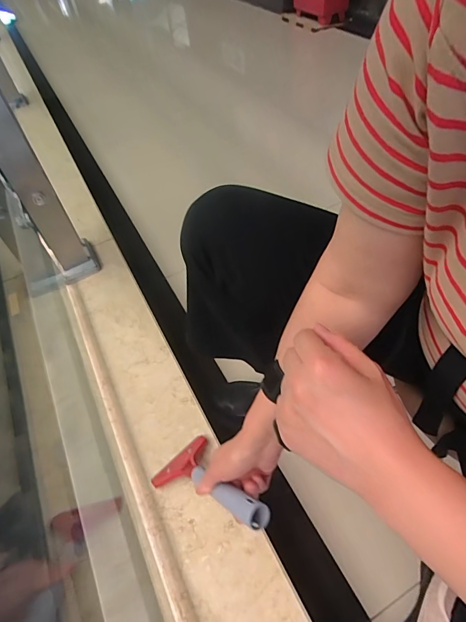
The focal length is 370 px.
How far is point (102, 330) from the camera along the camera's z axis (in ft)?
2.428

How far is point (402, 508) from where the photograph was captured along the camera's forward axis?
0.207 metres

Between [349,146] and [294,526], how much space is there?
1.981ft

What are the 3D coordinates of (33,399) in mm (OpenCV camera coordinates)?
(-358, 158, 667)

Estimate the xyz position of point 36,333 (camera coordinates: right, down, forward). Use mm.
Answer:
(-387, 44, 733)

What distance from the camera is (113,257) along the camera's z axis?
2.833ft

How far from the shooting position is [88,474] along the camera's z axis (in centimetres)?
56.7

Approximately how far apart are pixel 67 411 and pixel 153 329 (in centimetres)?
20.4

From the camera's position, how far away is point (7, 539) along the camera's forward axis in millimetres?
577

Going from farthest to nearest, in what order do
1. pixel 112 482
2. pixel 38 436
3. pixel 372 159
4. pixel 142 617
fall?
pixel 38 436, pixel 112 482, pixel 142 617, pixel 372 159

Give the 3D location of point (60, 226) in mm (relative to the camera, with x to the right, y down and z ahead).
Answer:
(-372, -182, 804)

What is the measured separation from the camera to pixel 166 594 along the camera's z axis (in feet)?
1.562

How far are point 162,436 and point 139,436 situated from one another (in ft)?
0.122

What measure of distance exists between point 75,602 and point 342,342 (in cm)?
53.7

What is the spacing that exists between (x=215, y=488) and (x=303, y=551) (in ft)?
0.849

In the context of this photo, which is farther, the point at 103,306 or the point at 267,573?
the point at 103,306

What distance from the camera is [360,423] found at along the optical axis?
0.229 metres

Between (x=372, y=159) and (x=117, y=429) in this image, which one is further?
(x=117, y=429)

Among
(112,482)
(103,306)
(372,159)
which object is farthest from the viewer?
(103,306)

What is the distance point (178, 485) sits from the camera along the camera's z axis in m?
0.550

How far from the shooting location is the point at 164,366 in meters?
0.673

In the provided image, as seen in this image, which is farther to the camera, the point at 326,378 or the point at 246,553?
the point at 246,553

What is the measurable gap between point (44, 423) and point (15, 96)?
1.373 metres
